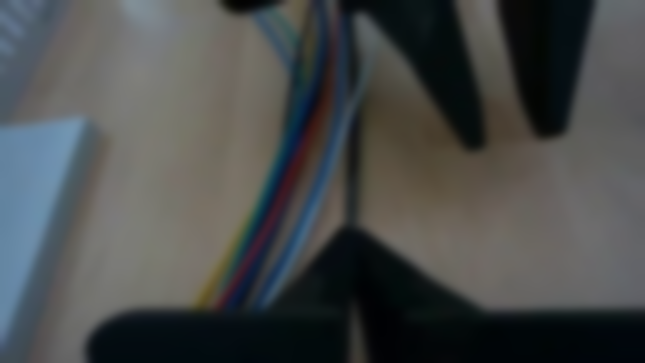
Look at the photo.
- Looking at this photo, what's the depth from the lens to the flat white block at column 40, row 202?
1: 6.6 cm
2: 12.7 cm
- 2: 12.7 cm
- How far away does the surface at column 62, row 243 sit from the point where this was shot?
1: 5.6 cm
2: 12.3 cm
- 2: 12.3 cm
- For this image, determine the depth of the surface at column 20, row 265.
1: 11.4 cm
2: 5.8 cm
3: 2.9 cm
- 1: 11.4 cm
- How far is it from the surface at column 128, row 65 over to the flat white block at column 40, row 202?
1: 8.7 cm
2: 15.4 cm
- 1: 8.7 cm
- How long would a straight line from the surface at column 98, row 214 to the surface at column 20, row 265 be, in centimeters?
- 2.8 cm
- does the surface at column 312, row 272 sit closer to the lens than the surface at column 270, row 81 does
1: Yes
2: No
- 1: Yes
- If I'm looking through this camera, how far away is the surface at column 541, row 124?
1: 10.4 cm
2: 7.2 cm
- 1: 10.4 cm
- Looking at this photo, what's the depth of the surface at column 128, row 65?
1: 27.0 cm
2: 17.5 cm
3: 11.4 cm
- 2: 17.5 cm
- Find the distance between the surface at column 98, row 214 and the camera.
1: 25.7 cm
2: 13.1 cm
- 2: 13.1 cm
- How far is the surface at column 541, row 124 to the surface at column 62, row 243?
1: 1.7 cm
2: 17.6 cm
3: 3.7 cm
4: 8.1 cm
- 2: 17.6 cm
